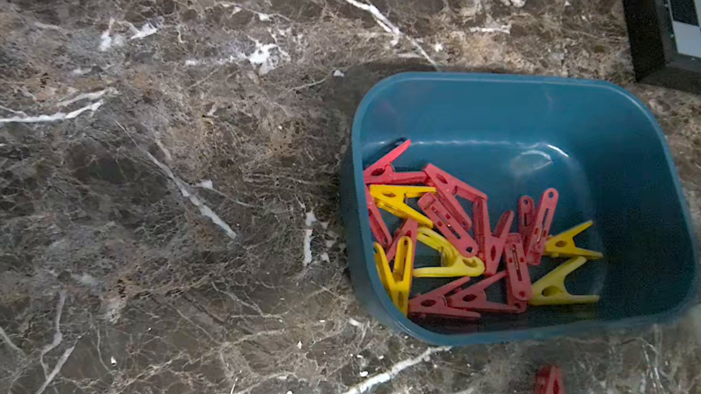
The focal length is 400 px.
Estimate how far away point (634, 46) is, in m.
0.40
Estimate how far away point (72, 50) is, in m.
0.29
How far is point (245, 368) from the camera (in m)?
0.26
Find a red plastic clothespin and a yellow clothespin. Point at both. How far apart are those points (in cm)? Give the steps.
Red plastic clothespin: pixel (449, 227), depth ≈ 29.8 cm
Yellow clothespin: pixel (551, 293), depth ≈ 30.7 cm
Offset in the image plane ≈ 9.6 cm
Depth offset = 30.7 − 29.8 = 0.9 cm
Total distance = √(offset in the image plane² + depth offset²) = √(9.6² + 0.9²) = 9.6 cm
